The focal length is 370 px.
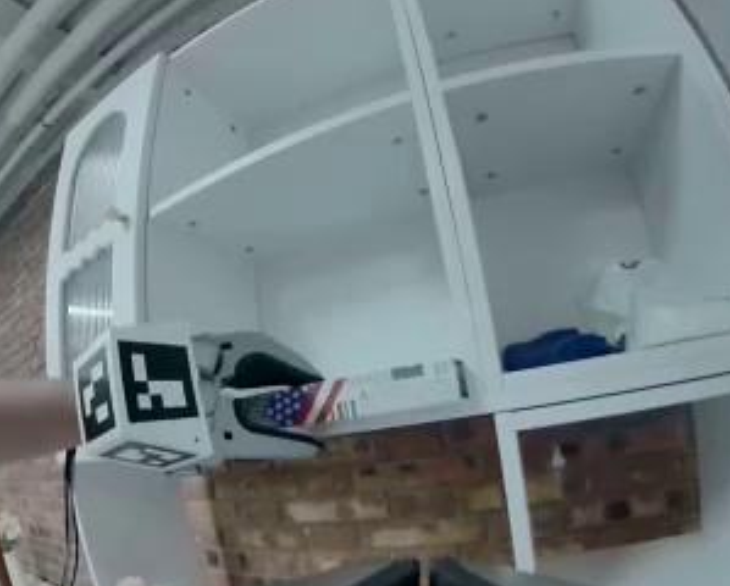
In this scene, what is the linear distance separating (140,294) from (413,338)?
1.301 feet

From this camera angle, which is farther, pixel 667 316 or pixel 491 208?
pixel 491 208

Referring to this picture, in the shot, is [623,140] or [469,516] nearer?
[623,140]

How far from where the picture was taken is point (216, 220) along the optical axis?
1.814ft

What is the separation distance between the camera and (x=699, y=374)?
224mm

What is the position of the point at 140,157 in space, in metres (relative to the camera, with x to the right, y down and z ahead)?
(-0.333, -0.210, 0.523)

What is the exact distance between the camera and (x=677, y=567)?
0.265 meters

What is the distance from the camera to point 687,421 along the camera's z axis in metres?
0.429

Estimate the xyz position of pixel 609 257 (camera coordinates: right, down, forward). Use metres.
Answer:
(0.352, -0.066, 0.474)

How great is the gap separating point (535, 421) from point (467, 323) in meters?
0.102

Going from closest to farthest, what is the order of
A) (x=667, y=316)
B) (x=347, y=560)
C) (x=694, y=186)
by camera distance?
(x=667, y=316)
(x=694, y=186)
(x=347, y=560)

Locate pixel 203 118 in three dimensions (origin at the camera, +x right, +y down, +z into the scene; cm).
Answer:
(-30.4, -33.4, 67.8)

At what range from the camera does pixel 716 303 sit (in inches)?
9.33

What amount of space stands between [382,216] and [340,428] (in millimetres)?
391

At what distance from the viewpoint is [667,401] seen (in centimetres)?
22.9

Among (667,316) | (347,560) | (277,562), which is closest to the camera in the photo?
(667,316)

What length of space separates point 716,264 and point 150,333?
1.703ft

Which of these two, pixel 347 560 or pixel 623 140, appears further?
pixel 347 560

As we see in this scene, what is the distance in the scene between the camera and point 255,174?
18.41 inches

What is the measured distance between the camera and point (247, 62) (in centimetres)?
64.1

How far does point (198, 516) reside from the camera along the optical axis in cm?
75.7

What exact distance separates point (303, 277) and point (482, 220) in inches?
12.67

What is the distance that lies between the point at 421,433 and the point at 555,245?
15.11 inches
